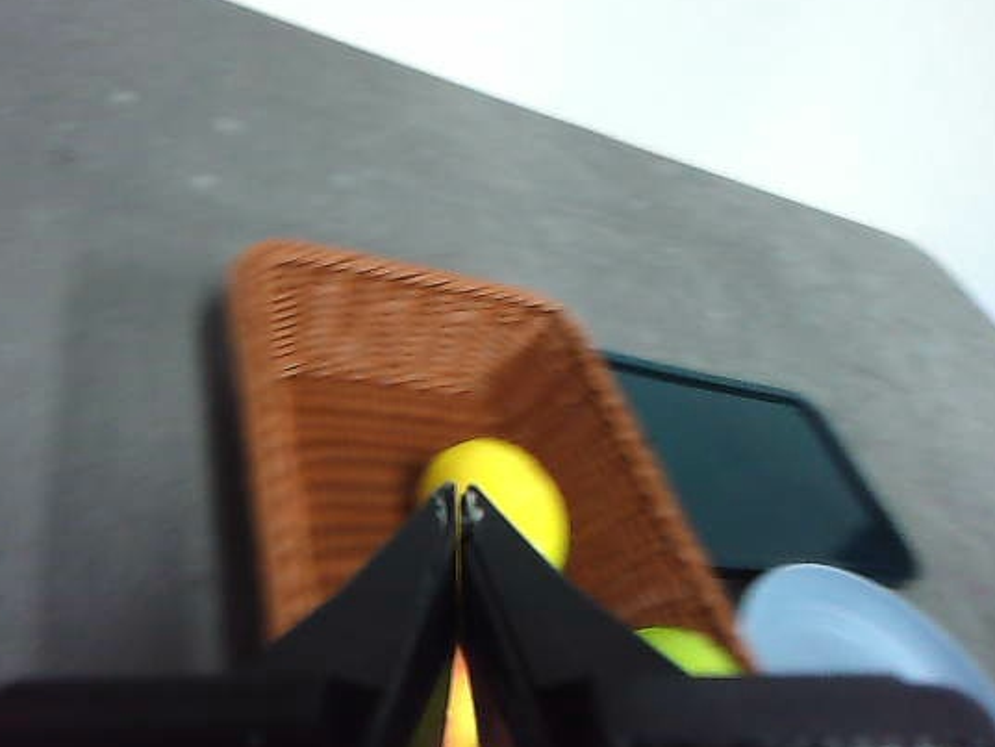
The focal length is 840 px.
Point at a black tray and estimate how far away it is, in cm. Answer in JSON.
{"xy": [771, 490], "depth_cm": 53.6}
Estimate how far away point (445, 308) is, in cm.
43.3
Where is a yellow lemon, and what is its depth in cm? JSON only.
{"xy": [491, 464], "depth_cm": 34.5}
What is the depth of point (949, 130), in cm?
95.0
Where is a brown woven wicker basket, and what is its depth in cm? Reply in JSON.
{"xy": [377, 362], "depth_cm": 43.0}
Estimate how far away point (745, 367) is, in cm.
64.2
